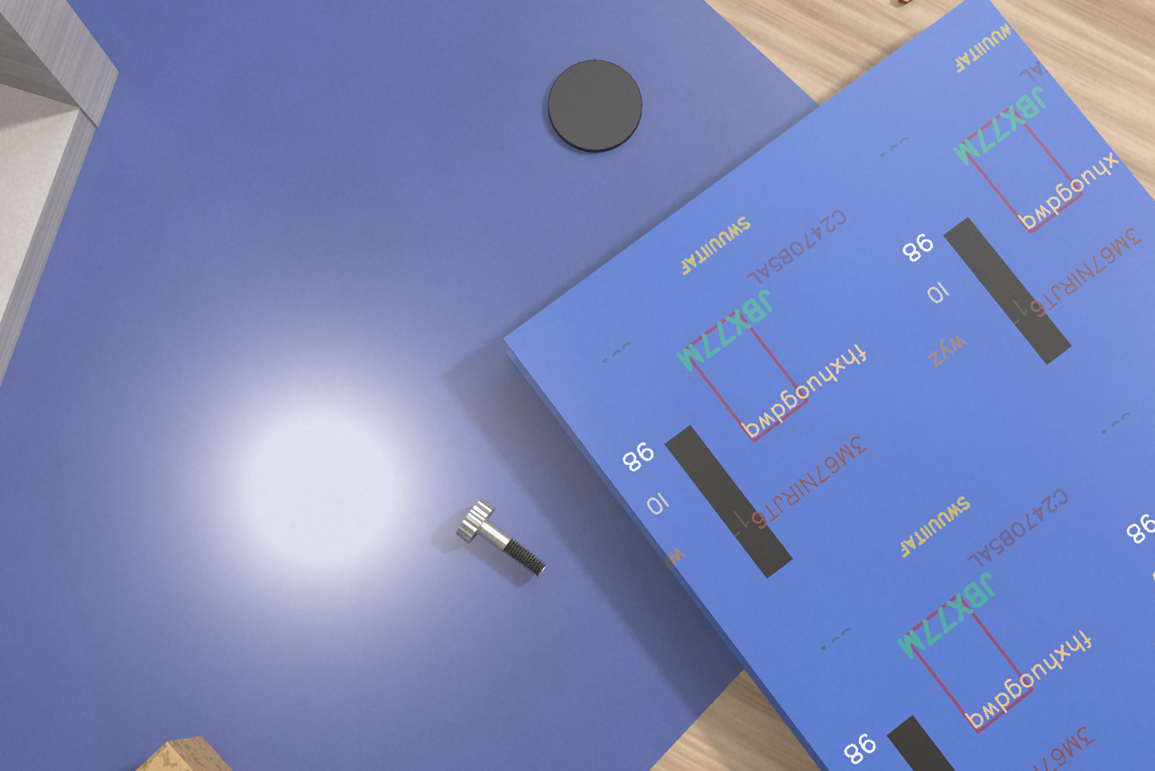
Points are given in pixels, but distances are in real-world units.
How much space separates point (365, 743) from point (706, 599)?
0.080 metres

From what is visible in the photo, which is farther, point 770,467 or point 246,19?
point 246,19

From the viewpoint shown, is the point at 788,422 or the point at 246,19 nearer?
the point at 788,422

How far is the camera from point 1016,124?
391 mm

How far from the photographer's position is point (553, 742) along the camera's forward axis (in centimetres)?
38.7

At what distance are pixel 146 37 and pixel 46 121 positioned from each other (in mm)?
33

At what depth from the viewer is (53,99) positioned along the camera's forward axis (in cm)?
39.5

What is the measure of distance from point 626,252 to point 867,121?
0.196 feet

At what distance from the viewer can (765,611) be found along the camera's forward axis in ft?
1.228

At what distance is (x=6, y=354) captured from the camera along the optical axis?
397mm

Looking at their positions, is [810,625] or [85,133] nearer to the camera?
[810,625]

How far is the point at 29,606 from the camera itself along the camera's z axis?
39.1 cm

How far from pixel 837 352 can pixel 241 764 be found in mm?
154

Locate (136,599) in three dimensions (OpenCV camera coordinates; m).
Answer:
(-0.095, 0.046, 0.392)

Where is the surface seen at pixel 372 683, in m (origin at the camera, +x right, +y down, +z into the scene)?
(-0.044, 0.064, 0.389)

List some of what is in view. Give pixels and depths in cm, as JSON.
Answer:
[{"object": "bolt", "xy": [497, 536], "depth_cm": 38.7}]

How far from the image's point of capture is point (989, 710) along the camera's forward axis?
1.219ft

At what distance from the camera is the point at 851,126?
1.283 ft
